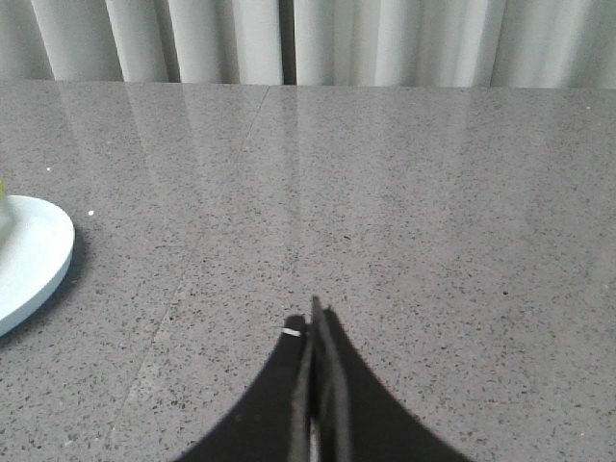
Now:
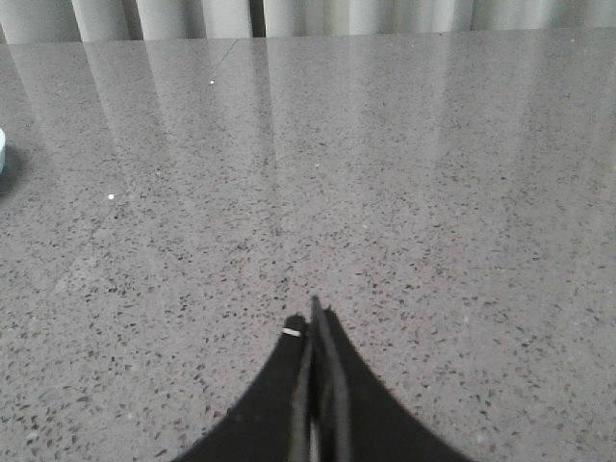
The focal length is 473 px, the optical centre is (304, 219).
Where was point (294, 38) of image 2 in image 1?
[322, 89]
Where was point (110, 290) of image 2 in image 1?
[171, 401]
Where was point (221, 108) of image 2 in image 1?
[255, 183]
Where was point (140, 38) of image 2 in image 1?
[177, 79]
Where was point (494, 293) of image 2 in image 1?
[481, 427]
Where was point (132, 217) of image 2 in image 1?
[184, 318]
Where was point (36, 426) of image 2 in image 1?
out of view
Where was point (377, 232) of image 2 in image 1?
[389, 350]
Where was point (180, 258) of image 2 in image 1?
[225, 369]
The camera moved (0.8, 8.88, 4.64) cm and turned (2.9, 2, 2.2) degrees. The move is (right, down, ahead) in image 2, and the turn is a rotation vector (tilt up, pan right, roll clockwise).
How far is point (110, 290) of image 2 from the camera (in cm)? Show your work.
Same point in image 1: (171, 401)
Lens distortion: small
Without the rotation = (171, 401) rotated by (-2.9, -2, -2.2) degrees = (158, 437)
Shift in y = 437 - 290 = 147 px
Pixels from centre = 437 - 219 = 218 px
Depth = (focal length × move down - pixels from centre × move ahead) / shift = (473 × 8.88 - 218 × 4.64) / 147 = (4200.24 - 1011.52) / 147 = 3188.72 / 147 = 21.7 cm
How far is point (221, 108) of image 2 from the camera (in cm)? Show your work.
Same point in image 1: (255, 183)
Lens distortion: small
Without the rotation = (255, 183) rotated by (-2.9, -2, -2.2) degrees = (237, 209)
Shift in y = 209 - 108 = 101 px
Pixels from centre = 209 - 219 = -10 px
Depth = (focal length × move down - pixels from centre × move ahead) / shift = (473 × 8.88 - (-10) × 4.64) / 101 = (4200.24 - (-46.4)) / 101 = 4246.64 / 101 = 42.0 cm
